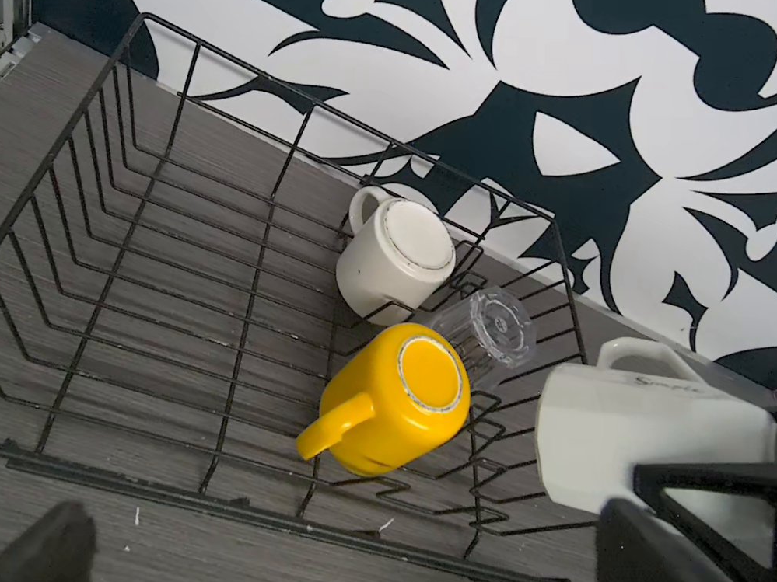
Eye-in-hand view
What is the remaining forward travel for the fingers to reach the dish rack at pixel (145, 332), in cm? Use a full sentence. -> The gripper's remaining advance to be level with the dish rack at pixel (145, 332) is 26.6 cm.
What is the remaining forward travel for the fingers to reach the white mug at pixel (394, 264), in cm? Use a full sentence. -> The gripper's remaining advance to be level with the white mug at pixel (394, 264) is 30.9 cm.
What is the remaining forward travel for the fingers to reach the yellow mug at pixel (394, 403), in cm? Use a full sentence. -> The gripper's remaining advance to be level with the yellow mug at pixel (394, 403) is 18.6 cm.
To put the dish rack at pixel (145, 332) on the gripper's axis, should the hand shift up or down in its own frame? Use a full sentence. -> In the gripper's frame, the vertical direction toward the dish rack at pixel (145, 332) is down.
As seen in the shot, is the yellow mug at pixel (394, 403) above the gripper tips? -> Yes.
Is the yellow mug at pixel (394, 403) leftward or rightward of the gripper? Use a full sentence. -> The lateral correction needed for the yellow mug at pixel (394, 403) is to the right.
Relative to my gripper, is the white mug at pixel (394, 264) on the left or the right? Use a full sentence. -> To line up with the white mug at pixel (394, 264), the gripper must shift right.
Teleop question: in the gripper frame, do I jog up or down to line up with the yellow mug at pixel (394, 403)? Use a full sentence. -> In the gripper's own frame, the vertical direction toward the yellow mug at pixel (394, 403) is down.
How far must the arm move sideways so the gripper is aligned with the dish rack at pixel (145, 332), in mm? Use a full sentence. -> With respect to the gripper tips, the lateral displacement of the dish rack at pixel (145, 332) is 145 mm to the left.
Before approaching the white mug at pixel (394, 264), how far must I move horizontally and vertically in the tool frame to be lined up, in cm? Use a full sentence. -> To line the gripper up with the white mug at pixel (394, 264) in its own frame, it should move 5.0 cm to the right and 12.1 cm down.
